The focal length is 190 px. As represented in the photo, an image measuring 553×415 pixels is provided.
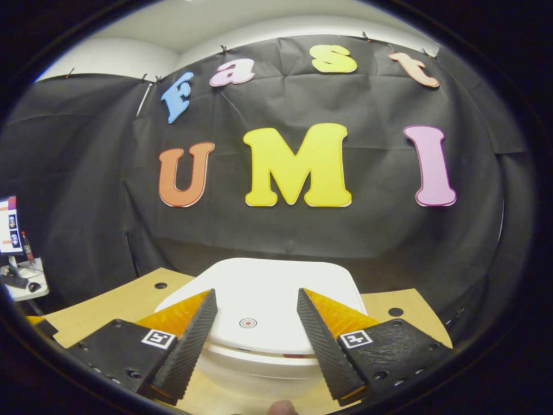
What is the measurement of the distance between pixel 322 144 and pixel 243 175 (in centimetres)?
29.5

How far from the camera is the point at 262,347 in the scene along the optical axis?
3.48 inches

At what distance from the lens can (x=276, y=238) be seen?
60.9cm

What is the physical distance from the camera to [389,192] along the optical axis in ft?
1.59

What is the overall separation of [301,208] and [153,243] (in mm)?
750

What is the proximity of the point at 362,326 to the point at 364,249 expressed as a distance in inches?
19.65

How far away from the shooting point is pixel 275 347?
8.9 cm

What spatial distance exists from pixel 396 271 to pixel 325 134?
1.857ft

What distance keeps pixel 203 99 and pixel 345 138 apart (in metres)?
0.65

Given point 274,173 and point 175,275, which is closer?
point 274,173

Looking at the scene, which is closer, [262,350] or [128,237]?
[262,350]

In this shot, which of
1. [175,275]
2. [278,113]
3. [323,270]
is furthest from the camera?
[175,275]

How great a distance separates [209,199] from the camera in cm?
66.8

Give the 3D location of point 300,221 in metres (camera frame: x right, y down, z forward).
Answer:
(0.077, 0.051, 0.586)

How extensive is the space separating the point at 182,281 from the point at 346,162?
2.613 feet

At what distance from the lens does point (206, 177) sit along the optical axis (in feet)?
2.20

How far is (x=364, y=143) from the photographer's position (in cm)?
50.4

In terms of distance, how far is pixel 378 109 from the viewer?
1.562 ft

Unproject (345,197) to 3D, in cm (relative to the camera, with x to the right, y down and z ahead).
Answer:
(21.1, -3.4, 53.7)

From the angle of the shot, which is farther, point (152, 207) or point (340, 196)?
point (152, 207)

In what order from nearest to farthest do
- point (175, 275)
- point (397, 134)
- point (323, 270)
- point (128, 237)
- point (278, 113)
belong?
1. point (323, 270)
2. point (397, 134)
3. point (278, 113)
4. point (175, 275)
5. point (128, 237)

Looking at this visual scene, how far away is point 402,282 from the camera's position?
0.49 meters

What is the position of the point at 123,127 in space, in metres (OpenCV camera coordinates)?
(-0.907, -0.581, 0.721)
